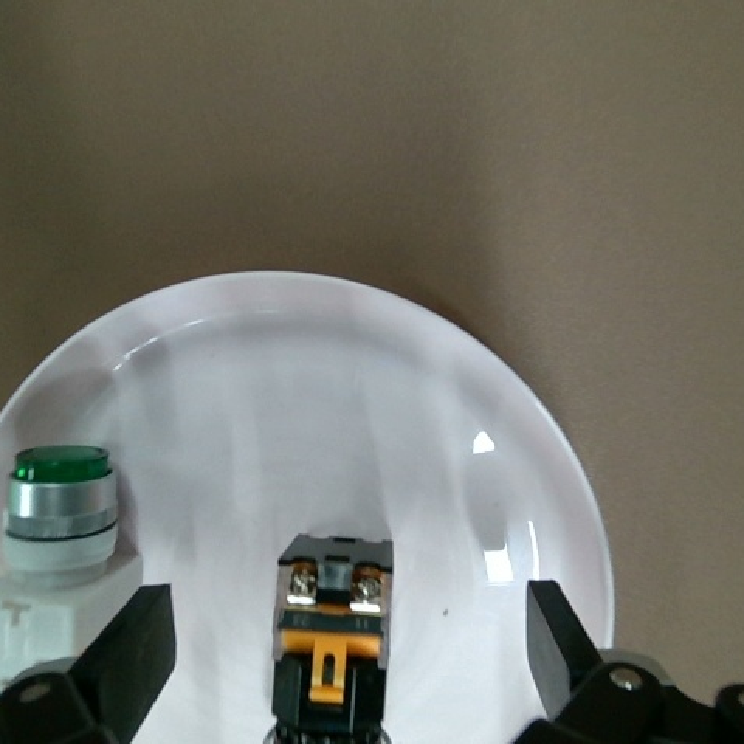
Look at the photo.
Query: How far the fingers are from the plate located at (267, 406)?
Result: Approx. 5.7 centimetres
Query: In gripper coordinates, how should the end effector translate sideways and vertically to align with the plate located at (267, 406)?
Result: 2.5 centimetres to the left; 4.9 centimetres up
